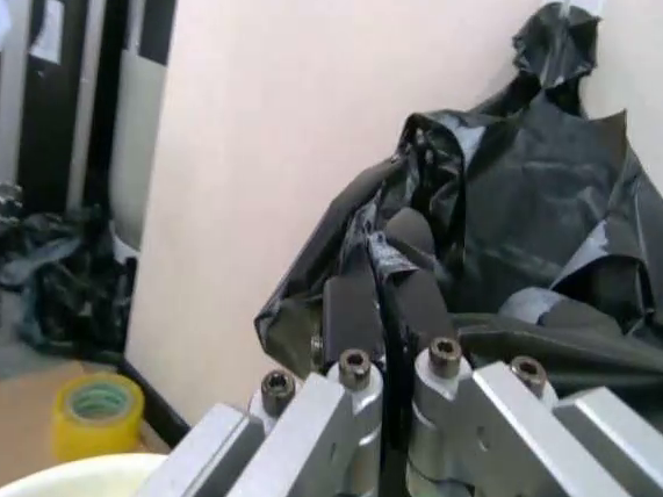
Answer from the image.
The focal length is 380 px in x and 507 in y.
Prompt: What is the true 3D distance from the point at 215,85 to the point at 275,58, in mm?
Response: Approximately 128 mm.

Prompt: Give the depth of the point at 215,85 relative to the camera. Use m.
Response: Approximately 0.621 m.

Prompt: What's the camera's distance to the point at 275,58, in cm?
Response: Approximately 55.5 cm.

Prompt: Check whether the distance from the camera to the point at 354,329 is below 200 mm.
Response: Yep.

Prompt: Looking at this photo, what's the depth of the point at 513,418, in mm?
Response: Approximately 69 mm.

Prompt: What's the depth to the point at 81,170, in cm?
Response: Approximately 103.9 cm.

